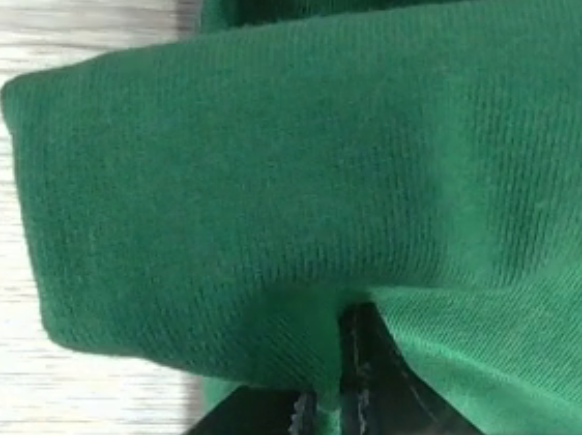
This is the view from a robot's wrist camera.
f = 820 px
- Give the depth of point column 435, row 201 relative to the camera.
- approx. 10.4 cm
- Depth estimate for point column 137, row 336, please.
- approx. 10.9 cm
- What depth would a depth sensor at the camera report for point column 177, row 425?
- approx. 20.3 cm
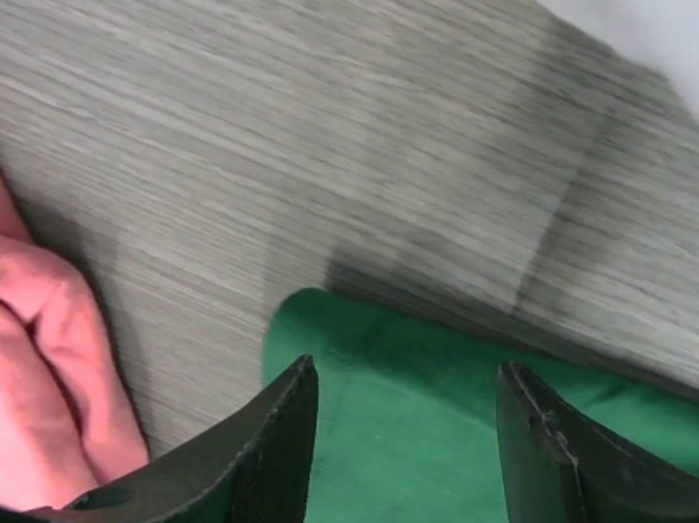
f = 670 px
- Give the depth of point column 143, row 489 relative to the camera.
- approx. 8.2 cm
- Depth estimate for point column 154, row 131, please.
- approx. 16.5 cm
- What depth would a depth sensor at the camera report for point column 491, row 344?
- approx. 16.3 cm
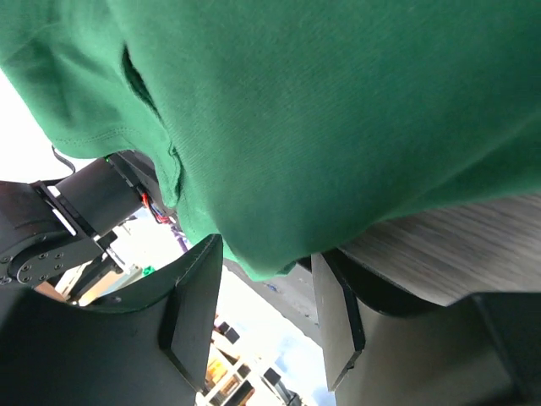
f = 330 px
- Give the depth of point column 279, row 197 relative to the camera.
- approx. 8.6 cm
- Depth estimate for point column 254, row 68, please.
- approx. 6.4 cm
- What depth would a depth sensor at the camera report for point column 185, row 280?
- approx. 9.0 cm
